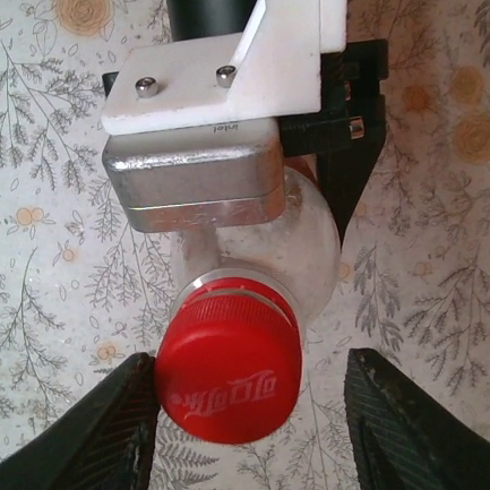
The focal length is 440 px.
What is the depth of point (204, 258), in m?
0.120
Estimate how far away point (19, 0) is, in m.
0.311
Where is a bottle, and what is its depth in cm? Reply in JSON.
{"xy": [256, 283], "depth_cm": 10.0}
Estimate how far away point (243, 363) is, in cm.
8.4
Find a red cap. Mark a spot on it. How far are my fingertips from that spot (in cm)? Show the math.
Where the fingertips would meet: at (253, 370), depth ≈ 9.6 cm
Red cap: at (228, 368), depth ≈ 8.5 cm
Ahead = object depth − fingertip depth = 8.5 − 9.6 = -1.1 cm
Right of the fingertips ≈ -0.5 cm
Down from the fingertips ≈ -0.4 cm
Total distance = √(ahead² + right² + down²) = √((-1.1)² + (-0.5)² + (-0.4)²) = 1.3 cm
